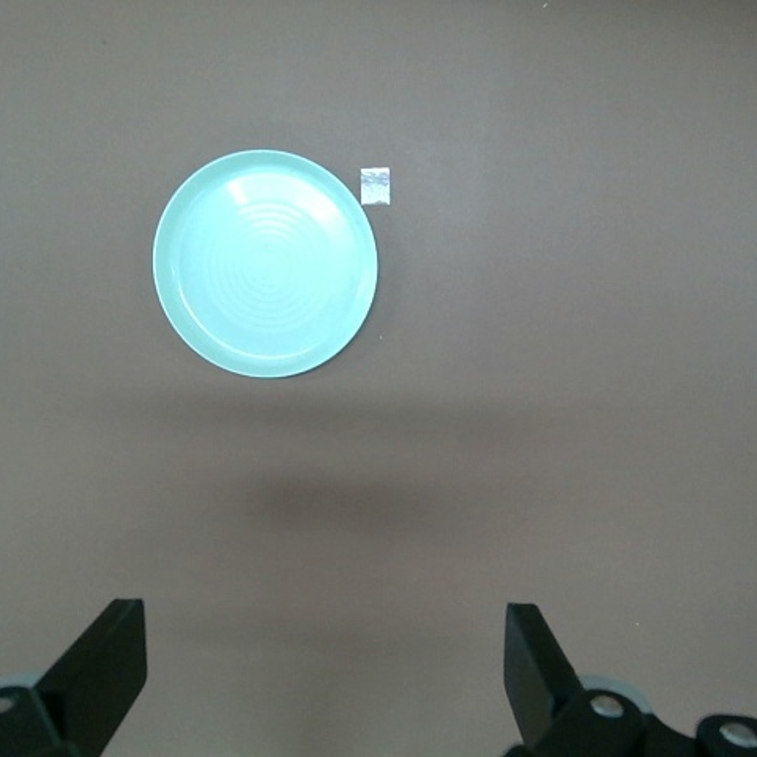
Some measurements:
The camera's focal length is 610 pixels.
Name the horizontal direction in the image that the plate at (264, 243) should be moved to align with the gripper.
Answer:
Right.
fingertips past the plate at (264, 243) after moving the gripper 20 centimetres forward?
Answer:
No.
If the gripper moves to the left, does it get farther from the small white scrap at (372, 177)?
Answer:
Yes.
